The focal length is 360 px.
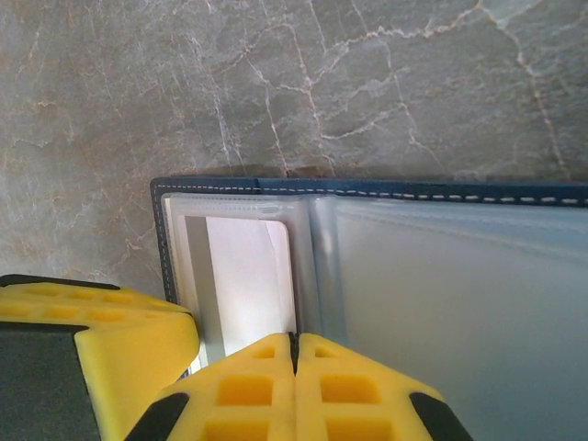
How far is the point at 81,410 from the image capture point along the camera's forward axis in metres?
0.092

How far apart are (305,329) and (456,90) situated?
0.232 feet

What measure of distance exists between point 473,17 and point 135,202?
14.1 centimetres

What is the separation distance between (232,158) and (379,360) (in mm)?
73

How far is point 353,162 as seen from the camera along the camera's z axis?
8.8 cm

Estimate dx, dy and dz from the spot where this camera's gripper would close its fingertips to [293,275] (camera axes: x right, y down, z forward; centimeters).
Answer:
(-0.2, -1.9, 0.6)

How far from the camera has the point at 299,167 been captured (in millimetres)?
98

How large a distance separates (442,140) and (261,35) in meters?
0.056

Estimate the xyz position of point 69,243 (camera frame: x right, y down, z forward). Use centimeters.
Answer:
(-13.9, 1.6, 21.7)

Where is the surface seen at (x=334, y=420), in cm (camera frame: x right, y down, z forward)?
(0.6, 3.2, 5.7)

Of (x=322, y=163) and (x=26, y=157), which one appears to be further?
(x=26, y=157)

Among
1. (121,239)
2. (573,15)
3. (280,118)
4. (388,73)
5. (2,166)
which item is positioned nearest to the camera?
(573,15)

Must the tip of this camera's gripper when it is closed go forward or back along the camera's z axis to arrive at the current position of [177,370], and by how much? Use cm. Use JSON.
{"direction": "forward", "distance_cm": 2.3}

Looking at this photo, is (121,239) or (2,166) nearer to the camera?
(121,239)

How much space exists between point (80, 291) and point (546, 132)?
0.144 metres

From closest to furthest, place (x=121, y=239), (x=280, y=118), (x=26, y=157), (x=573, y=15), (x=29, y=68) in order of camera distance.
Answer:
1. (x=573, y=15)
2. (x=280, y=118)
3. (x=121, y=239)
4. (x=29, y=68)
5. (x=26, y=157)

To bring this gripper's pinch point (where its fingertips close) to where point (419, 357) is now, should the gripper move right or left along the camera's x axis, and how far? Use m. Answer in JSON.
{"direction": "right", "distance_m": 0.029}

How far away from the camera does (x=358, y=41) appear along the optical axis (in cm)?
8.0

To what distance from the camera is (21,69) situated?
8.00 inches

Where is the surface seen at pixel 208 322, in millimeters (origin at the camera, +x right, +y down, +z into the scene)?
(-32, 38, 128)

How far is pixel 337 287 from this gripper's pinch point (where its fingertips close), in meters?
0.020

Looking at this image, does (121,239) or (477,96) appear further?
(121,239)

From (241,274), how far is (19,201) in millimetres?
240

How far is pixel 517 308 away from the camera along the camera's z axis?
7.0 cm

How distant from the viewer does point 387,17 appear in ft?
0.247

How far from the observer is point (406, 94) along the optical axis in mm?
76

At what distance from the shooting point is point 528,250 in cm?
6.7
